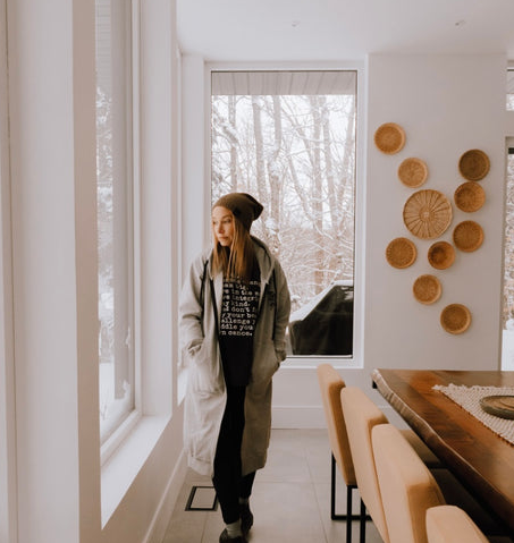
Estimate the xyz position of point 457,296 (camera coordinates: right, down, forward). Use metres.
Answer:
(1.57, 0.20, 4.23)

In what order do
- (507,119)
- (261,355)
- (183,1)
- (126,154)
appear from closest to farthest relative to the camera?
(261,355) → (126,154) → (183,1) → (507,119)

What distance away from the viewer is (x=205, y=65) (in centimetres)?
442

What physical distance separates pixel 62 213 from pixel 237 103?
11.1 ft

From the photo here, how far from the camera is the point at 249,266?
223 cm

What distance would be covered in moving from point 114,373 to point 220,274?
26.6 inches

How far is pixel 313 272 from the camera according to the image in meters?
4.47

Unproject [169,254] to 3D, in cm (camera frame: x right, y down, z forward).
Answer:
(-45, -9, 275)

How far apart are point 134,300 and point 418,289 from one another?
2446 mm

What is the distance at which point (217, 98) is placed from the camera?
4455 millimetres

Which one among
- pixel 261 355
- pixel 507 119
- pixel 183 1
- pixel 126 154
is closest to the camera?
pixel 261 355

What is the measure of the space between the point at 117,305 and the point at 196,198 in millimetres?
2050

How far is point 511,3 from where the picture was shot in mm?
3446

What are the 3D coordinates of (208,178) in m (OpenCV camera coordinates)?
(-0.40, -0.75, 4.41)

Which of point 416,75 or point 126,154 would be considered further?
point 416,75

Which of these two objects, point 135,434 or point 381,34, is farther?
point 381,34

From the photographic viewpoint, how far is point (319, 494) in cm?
303

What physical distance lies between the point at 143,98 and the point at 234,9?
45.4 inches

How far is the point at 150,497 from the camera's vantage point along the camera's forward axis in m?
2.27

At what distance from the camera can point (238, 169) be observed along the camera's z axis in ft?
14.6

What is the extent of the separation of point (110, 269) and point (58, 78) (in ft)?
3.58

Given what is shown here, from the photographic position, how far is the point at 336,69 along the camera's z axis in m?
4.44

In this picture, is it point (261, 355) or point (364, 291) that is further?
point (364, 291)
